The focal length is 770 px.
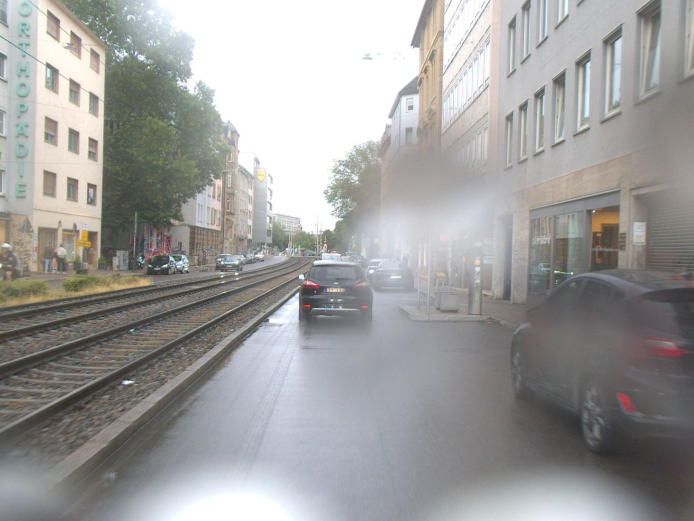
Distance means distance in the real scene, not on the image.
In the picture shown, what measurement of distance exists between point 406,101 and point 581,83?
187 ft

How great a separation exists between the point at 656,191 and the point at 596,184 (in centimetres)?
364

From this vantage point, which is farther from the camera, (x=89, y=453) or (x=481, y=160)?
(x=481, y=160)

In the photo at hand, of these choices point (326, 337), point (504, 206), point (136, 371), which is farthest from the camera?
point (504, 206)

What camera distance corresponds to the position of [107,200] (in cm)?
6893

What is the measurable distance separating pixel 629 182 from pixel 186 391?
11.6m

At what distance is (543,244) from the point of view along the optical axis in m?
24.7

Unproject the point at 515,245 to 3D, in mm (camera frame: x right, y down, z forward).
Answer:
(5926, -509, 26809)

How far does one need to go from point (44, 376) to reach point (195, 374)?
2.31 metres

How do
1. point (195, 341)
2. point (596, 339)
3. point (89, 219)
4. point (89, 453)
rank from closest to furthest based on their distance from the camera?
point (89, 453) → point (596, 339) → point (195, 341) → point (89, 219)

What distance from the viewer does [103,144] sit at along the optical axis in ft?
198

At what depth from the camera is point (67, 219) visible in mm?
52515

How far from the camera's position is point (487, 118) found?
31187 millimetres

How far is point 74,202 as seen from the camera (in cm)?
5424

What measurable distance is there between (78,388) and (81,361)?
7.10 ft

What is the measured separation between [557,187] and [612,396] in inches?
656

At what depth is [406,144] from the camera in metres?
76.6

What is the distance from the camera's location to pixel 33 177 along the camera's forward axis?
46.7 meters

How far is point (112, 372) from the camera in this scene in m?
10.9

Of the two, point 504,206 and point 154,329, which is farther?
point 504,206

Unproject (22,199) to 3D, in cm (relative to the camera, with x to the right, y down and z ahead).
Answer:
(-1973, -353, 4672)

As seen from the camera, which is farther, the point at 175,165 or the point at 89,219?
the point at 175,165

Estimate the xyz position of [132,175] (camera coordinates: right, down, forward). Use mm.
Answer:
(-20990, -7904, 74957)
